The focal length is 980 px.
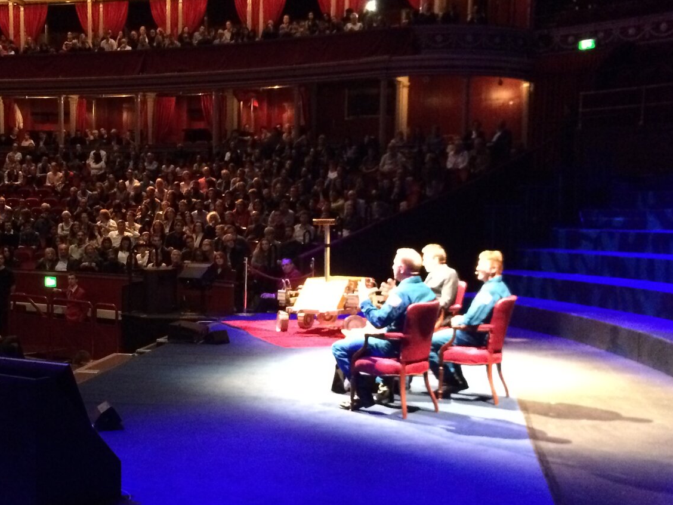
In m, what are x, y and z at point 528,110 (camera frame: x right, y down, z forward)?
(4.25, -3.15, 22.42)

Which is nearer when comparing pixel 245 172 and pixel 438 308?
pixel 438 308

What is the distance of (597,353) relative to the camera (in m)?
10.5

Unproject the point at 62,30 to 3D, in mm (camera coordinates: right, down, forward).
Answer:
(-8097, -6567, 28639)

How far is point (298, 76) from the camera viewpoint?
74.5 feet

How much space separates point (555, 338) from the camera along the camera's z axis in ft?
38.4

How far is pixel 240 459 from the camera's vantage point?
245 inches

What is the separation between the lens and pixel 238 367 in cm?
972

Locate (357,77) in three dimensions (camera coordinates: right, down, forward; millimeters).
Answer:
(446, -3856, 21981)

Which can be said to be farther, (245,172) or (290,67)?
(290,67)

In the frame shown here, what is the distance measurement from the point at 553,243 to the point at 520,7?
10.1 m

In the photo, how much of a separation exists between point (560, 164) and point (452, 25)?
5.79m

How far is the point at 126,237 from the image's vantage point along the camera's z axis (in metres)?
15.6

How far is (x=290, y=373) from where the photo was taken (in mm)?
9380

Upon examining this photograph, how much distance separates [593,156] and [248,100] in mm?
12263

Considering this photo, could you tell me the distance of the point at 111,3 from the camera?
27756 millimetres

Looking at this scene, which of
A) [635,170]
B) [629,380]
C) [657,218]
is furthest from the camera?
[635,170]

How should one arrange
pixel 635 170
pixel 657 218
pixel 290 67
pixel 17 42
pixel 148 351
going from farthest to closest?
pixel 17 42 > pixel 290 67 > pixel 635 170 > pixel 657 218 > pixel 148 351

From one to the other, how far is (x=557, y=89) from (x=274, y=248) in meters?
9.24

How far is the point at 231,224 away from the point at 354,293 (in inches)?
160

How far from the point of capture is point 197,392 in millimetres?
8410

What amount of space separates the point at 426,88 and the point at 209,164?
6223mm
